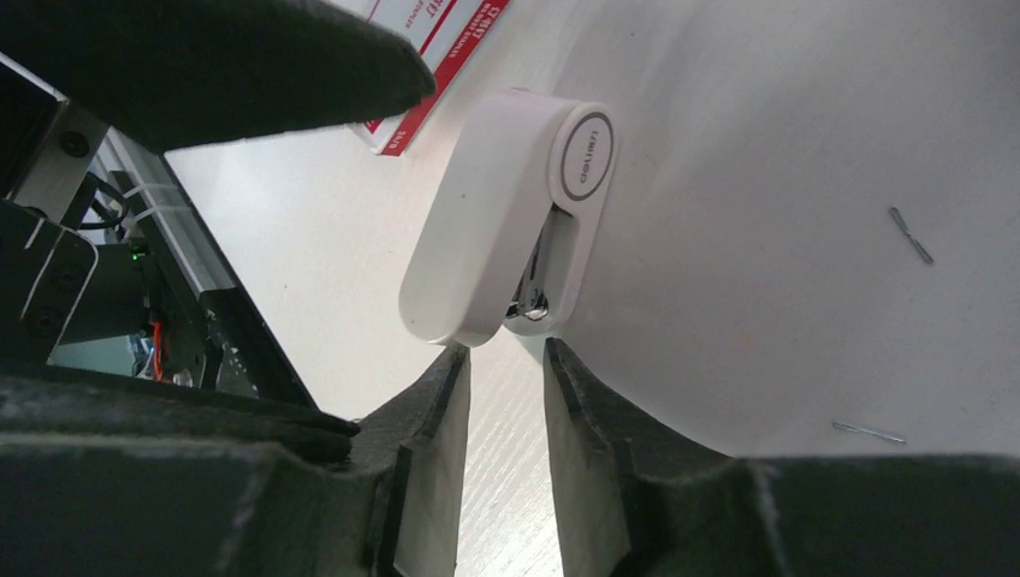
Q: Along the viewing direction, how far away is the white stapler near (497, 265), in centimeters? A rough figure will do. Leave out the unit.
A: 11
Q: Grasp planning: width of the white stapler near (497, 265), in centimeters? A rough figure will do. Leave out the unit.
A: 4
